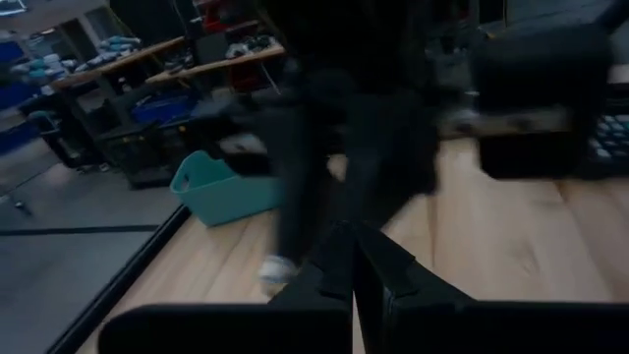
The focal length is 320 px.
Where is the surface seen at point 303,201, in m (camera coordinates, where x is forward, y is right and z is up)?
(0.128, -0.005, -0.009)

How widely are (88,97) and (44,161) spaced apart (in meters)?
1.497

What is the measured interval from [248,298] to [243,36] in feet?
9.407

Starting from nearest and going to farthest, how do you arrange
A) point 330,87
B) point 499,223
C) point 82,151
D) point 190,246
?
point 330,87 → point 499,223 → point 190,246 → point 82,151

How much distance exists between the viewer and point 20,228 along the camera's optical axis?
9.193 ft

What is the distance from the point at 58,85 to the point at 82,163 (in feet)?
2.972

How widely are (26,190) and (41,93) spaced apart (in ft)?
4.116

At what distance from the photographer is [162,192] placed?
261.1cm

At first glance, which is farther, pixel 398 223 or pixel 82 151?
pixel 82 151

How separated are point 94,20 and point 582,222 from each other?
4847 millimetres

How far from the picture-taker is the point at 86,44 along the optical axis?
3.747 metres

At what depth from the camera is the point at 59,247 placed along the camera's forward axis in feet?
7.639

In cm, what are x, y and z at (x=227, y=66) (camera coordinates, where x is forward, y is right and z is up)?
(251.6, -70.6, 90.0)

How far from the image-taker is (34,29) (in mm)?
3485

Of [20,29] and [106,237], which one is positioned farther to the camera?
[20,29]

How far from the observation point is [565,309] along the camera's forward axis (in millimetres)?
34

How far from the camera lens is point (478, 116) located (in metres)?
0.130

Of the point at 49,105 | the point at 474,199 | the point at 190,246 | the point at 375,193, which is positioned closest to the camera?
the point at 375,193

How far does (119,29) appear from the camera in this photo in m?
3.816

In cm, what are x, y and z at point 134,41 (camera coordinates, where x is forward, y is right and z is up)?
(347.8, -201.4, 152.4)

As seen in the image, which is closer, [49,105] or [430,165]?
[430,165]

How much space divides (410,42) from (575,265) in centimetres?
26.6

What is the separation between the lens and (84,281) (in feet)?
6.180
